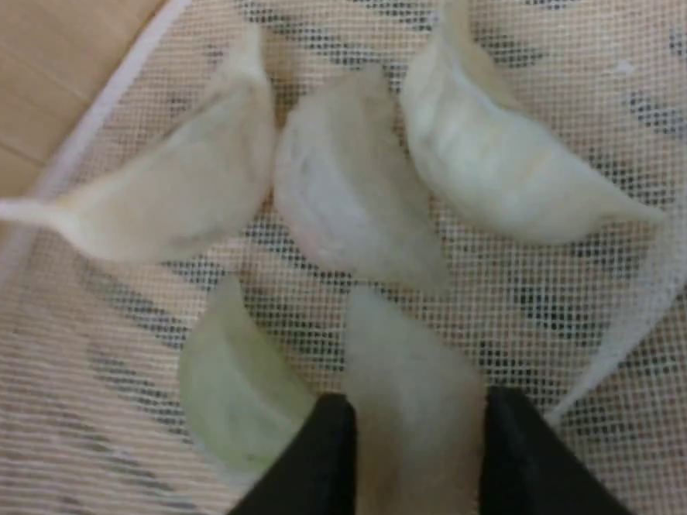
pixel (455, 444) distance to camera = 4.4 inches
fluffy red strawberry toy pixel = can't see any fluffy red strawberry toy
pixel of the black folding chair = not in the image
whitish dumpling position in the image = (410, 364)
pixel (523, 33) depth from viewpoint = 5.3 inches
